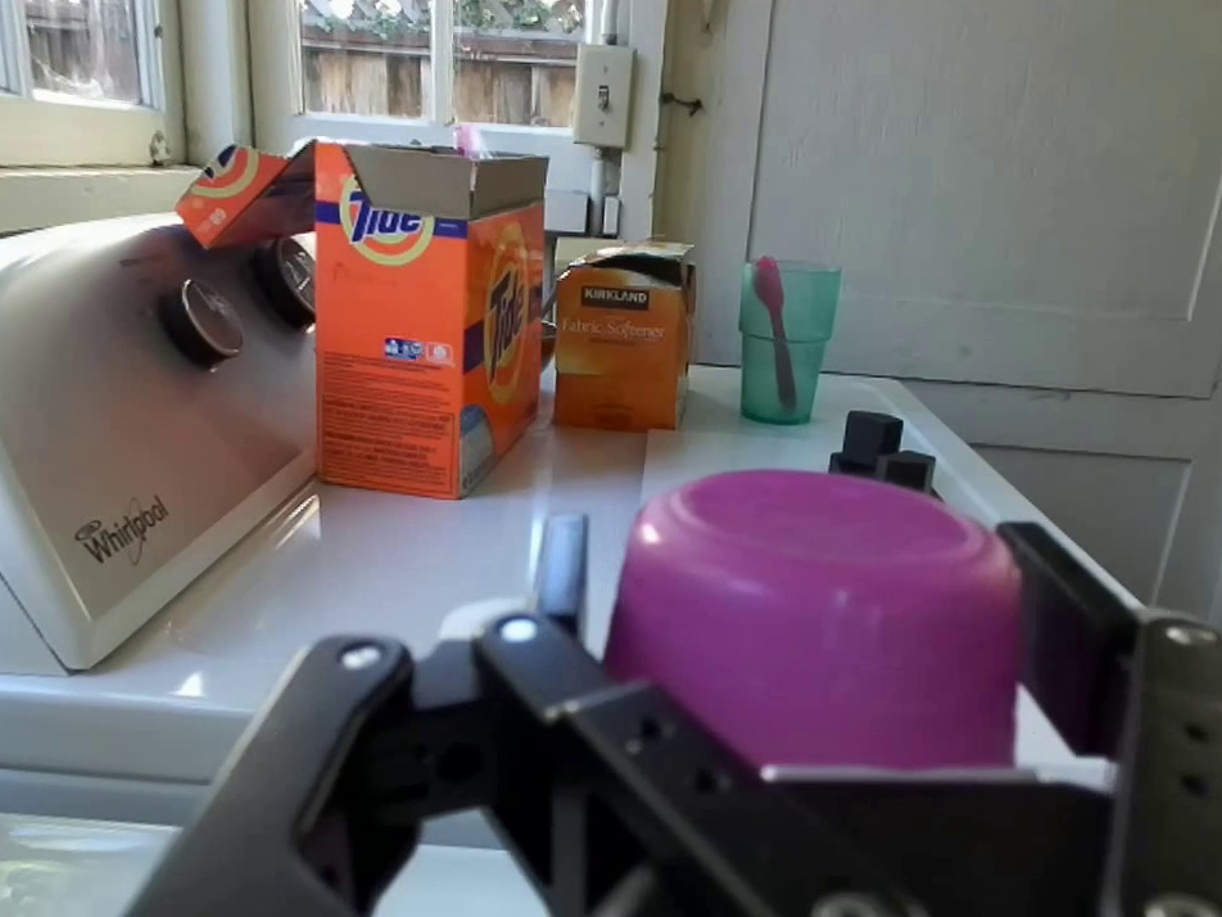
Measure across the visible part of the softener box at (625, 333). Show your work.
Physical span: about 15.3 cm
Edges: (624, 429), (626, 245)
Apparent span = sqrt((626 - 624)^2 + (429 - 245)^2) = 184 px
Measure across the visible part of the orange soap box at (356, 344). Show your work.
Physical span: about 21.5 cm
Edges: (352, 484), (363, 145)
Apparent span = sqrt((363 - 352)^2 + (484 - 145)^2) = 339 px
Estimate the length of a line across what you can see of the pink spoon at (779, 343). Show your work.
Physical span: about 13.9 cm
Edges: (761, 257), (793, 408)
Apparent span = sqrt((793 - 761)^2 + (408 - 257)^2) = 154 px
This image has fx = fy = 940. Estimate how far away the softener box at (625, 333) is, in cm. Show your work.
Depth = focal length * physical span / apparent span = 940 * 15.3 / 184 = 78.2 cm
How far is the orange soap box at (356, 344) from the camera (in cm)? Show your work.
Depth = focal length * physical span / apparent span = 940 * 21.5 / 339 = 59.6 cm
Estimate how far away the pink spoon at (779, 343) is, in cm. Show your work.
Depth = focal length * physical span / apparent span = 940 * 13.9 / 154 = 84.8 cm
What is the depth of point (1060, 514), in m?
1.321
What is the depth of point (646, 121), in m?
1.135
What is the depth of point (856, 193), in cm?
120.4
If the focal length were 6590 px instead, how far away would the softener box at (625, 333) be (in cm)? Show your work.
Depth = focal length * physical span / apparent span = 6590 * 15.3 / 184 = 548.0 cm
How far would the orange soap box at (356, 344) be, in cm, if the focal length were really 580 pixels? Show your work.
Depth = focal length * physical span / apparent span = 580 * 21.5 / 339 = 36.8 cm
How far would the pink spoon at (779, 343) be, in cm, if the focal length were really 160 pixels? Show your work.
Depth = focal length * physical span / apparent span = 160 * 13.9 / 154 = 14.4 cm
